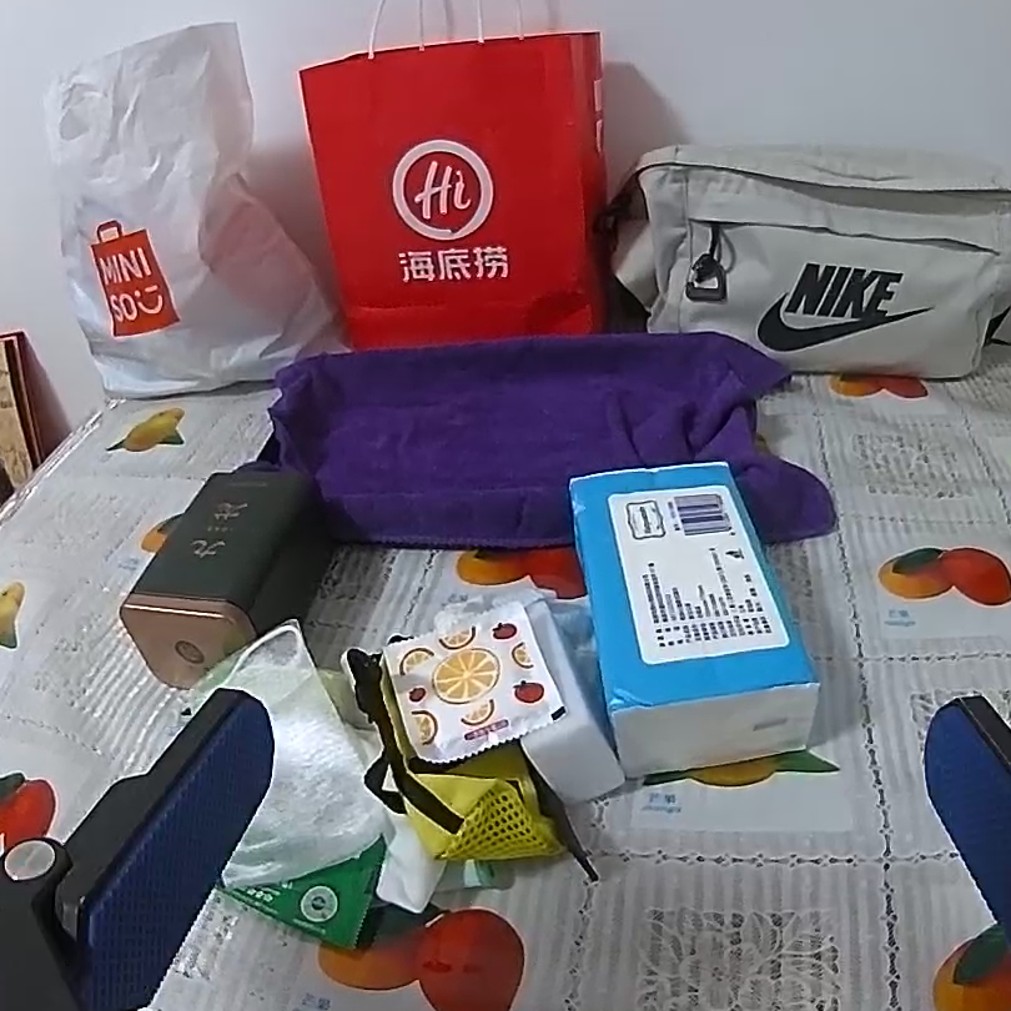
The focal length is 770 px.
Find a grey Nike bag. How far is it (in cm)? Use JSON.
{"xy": [823, 256], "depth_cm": 57.1}
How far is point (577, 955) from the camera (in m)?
0.26
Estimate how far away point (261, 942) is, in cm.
25.8
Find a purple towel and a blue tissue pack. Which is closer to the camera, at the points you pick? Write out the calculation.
Purple towel: at (456, 442), depth ≈ 55.6 cm
Blue tissue pack: at (705, 667), depth ≈ 31.0 cm
Comparison: 31.0 < 55.6
Closer to the camera: blue tissue pack
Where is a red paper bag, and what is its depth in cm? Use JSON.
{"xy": [462, 155], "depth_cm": 56.7}
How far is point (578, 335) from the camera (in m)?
0.61
